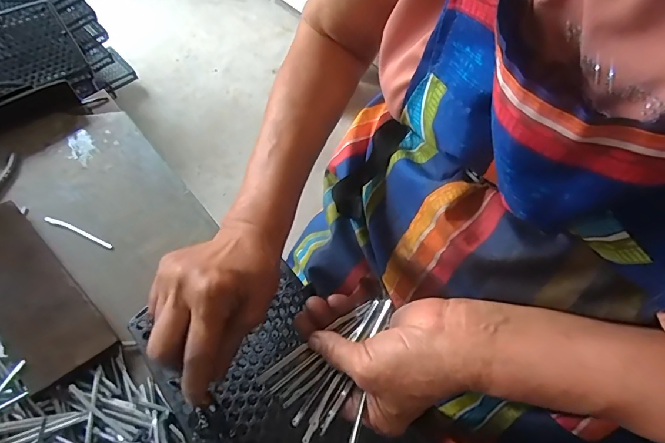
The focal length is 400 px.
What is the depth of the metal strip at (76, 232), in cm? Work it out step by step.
Opposite edges: (44, 217), (114, 248)
Physical span ≈ 9.7 cm
Apparent span = √((114 - 44)² + (248 - 217)²) = 77 px
Depth = focal length · physical span / apparent span = 400 · 9.7 / 77 = 50.4 cm
